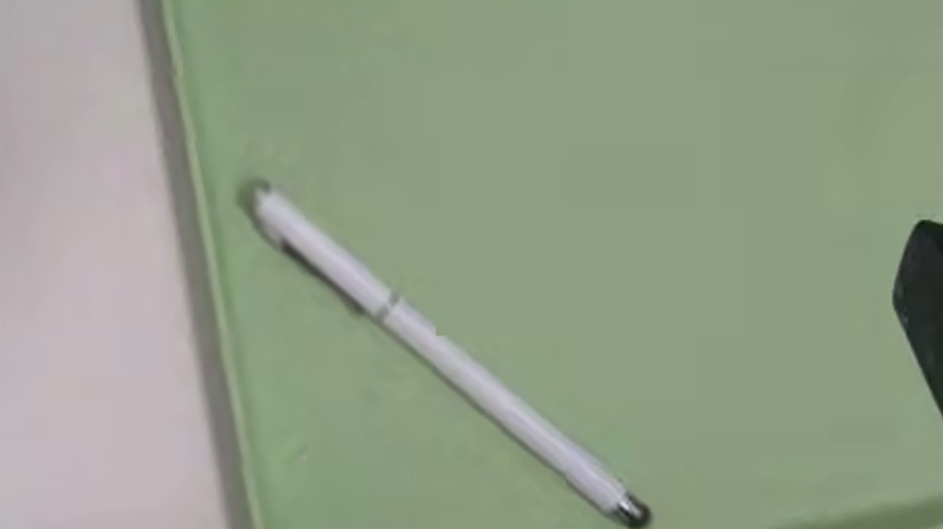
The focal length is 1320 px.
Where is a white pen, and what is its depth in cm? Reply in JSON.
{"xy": [282, 222], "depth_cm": 35.6}
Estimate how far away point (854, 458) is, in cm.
36.8
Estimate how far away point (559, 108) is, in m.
0.367
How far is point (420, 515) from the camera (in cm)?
36.0
